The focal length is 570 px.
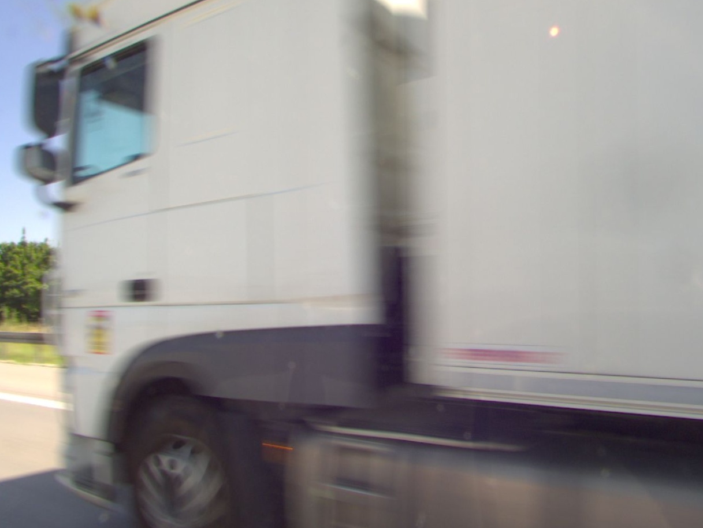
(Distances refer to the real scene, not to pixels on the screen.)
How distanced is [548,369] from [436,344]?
42cm

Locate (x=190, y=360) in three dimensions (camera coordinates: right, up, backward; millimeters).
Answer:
(-822, -478, -2966)

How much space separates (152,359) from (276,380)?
40.0 inches

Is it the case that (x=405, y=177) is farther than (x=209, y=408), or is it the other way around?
(x=209, y=408)

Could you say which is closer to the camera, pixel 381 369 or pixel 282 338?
pixel 381 369

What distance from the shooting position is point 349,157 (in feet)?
8.08

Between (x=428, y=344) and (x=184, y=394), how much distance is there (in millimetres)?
1490

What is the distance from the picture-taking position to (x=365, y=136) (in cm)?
242

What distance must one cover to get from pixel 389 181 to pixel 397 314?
527 millimetres

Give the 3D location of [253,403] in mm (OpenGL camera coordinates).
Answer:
(-489, -675, -2858)

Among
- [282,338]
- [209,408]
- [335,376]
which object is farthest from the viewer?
[209,408]

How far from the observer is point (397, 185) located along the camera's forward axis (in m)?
2.30

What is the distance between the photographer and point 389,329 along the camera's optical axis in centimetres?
226

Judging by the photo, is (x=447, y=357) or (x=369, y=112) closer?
(x=447, y=357)

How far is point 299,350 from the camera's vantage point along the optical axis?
2519 mm

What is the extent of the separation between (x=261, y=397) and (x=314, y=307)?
0.50 m

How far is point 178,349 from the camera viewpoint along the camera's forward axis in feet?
9.97

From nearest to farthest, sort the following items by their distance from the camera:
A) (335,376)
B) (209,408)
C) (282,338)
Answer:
(335,376) < (282,338) < (209,408)

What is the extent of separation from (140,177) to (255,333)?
4.02ft

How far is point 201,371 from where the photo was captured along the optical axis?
115 inches

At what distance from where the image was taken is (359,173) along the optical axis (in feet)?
7.97

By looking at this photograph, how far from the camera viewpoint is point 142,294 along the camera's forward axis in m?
3.15

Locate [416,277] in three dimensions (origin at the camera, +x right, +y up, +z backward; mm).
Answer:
(257, -53, -2234)
